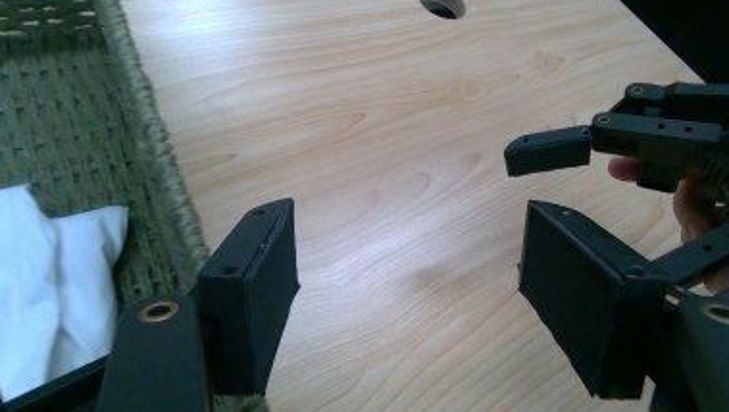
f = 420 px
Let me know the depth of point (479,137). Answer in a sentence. The estimated depth of point (479,137) from the camera is 32.3cm.
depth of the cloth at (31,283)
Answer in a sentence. From the lens, the cloth at (31,283) is about 17.9cm away.
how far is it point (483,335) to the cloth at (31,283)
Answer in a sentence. The cloth at (31,283) lies at a distance from point (483,335) of about 22.6cm.
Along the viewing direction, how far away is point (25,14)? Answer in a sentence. The distance from the camera to point (25,14) is 25.8cm.
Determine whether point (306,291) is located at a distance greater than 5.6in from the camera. yes
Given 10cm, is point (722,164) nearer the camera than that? no
